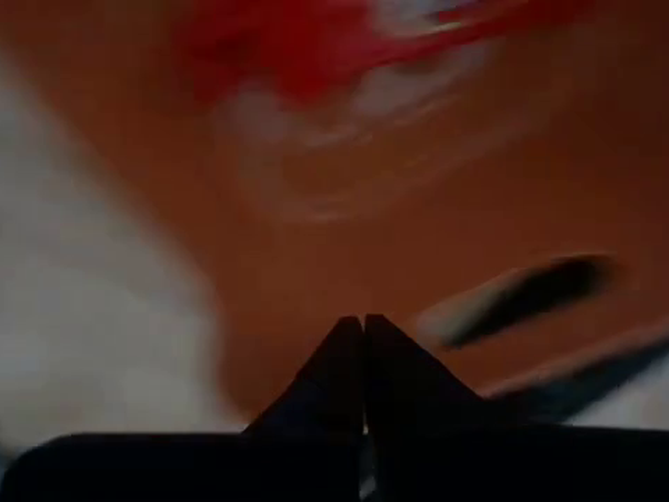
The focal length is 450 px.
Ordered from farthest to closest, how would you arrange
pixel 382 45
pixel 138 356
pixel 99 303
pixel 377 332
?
1. pixel 138 356
2. pixel 99 303
3. pixel 382 45
4. pixel 377 332

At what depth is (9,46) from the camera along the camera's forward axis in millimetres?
128

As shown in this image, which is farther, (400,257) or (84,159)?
(400,257)

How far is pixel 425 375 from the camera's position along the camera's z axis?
0.236 feet

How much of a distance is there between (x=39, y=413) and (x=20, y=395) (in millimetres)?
17

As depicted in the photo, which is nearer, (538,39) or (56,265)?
(538,39)

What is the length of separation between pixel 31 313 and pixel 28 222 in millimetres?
51

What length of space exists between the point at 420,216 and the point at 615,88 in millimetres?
72

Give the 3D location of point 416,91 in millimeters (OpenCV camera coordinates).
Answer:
(25, -50, 142)

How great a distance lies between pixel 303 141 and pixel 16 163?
0.329ft

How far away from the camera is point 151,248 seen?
6.86 inches

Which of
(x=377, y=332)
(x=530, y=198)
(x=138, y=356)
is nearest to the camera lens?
(x=377, y=332)

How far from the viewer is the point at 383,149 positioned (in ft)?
0.51

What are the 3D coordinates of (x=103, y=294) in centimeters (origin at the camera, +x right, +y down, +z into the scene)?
(-9.9, 1.9, 18.8)

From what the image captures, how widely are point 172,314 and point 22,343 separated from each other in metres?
0.08

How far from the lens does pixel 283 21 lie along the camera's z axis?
128mm

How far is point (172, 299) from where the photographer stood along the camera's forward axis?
19.1cm

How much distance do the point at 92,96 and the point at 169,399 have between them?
16.0 centimetres

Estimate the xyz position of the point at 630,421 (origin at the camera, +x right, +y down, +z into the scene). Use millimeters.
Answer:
(160, 93, 251)

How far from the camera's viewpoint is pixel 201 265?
0.18 meters

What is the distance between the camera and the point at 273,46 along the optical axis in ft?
0.43

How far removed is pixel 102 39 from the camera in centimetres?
12.8

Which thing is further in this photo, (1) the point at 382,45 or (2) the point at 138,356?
(2) the point at 138,356
